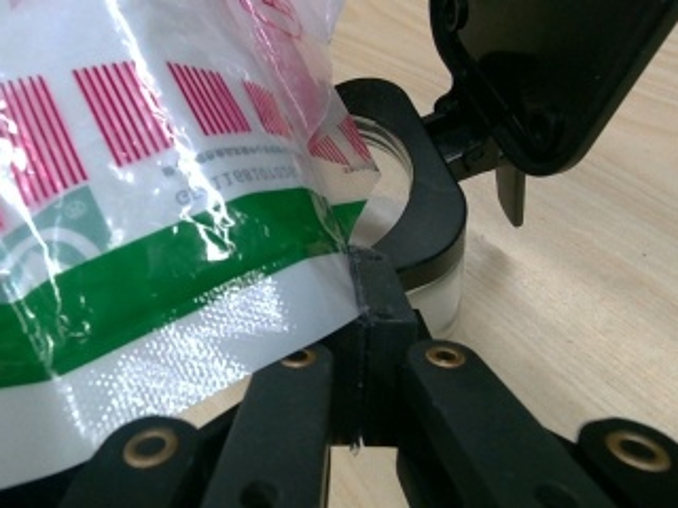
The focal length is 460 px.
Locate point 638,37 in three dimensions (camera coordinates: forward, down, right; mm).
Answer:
(77, -35, 48)

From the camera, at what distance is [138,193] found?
0.231 feet

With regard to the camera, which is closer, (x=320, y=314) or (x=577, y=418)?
(x=320, y=314)

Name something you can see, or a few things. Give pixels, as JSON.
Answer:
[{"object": "clear jar", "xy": [433, 227]}]

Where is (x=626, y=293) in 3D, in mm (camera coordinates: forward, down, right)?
(187, 15, 111)

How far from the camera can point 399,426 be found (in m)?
0.077

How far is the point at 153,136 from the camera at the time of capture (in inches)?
2.80

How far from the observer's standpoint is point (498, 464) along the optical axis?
0.051m

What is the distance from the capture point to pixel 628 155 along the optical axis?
0.704 ft

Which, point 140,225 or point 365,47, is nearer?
point 140,225

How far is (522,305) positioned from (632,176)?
0.257 feet

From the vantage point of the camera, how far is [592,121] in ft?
0.302

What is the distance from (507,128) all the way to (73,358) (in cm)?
11.1

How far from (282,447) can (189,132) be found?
0.049 m

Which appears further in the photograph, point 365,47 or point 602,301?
point 365,47

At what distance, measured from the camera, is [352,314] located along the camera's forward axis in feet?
0.256

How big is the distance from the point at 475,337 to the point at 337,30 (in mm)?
216

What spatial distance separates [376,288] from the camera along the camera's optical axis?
87 mm
